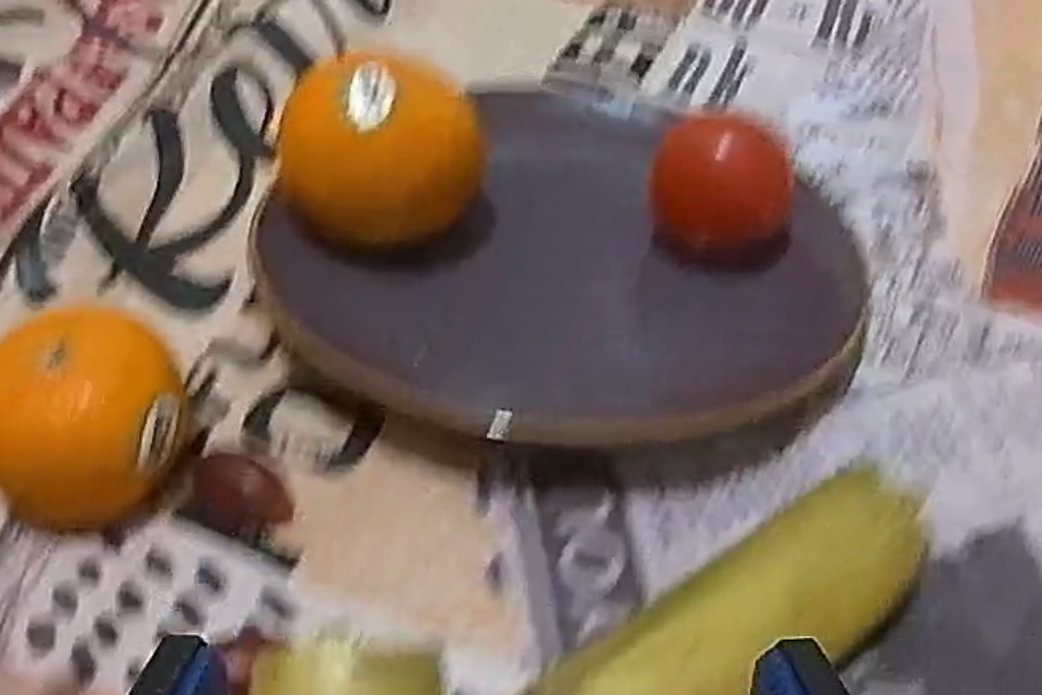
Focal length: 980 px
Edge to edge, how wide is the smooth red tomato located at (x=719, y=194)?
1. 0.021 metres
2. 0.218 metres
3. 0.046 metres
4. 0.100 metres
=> 3
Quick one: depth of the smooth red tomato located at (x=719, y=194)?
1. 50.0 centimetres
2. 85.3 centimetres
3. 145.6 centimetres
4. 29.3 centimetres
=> 4
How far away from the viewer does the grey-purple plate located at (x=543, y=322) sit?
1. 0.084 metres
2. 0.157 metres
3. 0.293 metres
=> 3
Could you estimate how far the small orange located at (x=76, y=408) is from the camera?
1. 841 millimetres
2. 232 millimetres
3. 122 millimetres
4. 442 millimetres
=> 2
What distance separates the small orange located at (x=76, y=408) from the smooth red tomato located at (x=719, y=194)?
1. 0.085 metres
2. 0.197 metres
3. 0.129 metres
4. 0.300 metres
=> 2
